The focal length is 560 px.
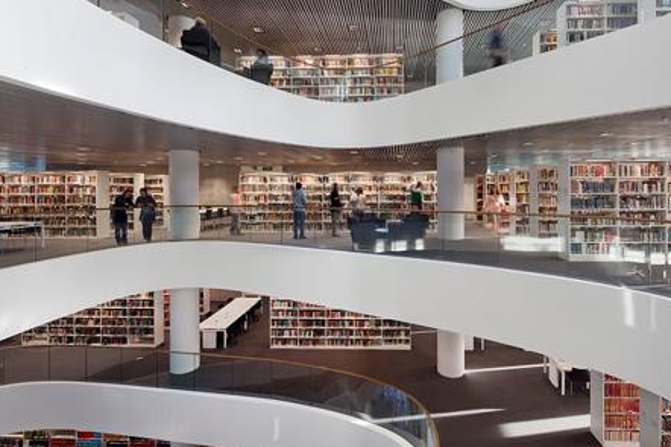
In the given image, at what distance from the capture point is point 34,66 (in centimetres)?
380

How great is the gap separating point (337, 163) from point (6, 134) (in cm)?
691

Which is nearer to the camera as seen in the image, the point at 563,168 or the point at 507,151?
the point at 563,168

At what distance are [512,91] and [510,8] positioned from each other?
10.1ft

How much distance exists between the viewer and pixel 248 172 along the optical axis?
14.6 metres

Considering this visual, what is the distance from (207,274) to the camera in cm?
827

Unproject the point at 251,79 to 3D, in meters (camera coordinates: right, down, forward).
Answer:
(-1.06, -1.83, 7.15)

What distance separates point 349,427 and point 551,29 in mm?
5553

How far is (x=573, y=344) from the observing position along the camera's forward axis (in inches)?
204

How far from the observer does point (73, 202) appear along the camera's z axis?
13464 millimetres

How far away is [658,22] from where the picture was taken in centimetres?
424

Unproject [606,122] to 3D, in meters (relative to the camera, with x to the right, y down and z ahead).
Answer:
(2.73, -1.02, 5.37)

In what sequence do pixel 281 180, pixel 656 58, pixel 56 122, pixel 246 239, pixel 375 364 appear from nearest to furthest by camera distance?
1. pixel 656 58
2. pixel 56 122
3. pixel 246 239
4. pixel 375 364
5. pixel 281 180

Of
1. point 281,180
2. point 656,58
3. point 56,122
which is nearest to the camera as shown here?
point 656,58

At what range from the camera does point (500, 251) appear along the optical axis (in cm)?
612

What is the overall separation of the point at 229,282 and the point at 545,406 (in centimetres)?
532

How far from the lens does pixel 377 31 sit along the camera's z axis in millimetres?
10087

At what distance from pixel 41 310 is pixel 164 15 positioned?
127 inches

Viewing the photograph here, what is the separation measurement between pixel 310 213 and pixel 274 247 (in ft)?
2.30

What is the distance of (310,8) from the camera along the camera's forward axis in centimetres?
900

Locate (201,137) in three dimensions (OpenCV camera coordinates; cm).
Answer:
(-167, -108, 714)

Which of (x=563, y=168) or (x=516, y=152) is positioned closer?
(x=563, y=168)

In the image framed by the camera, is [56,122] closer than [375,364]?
Yes
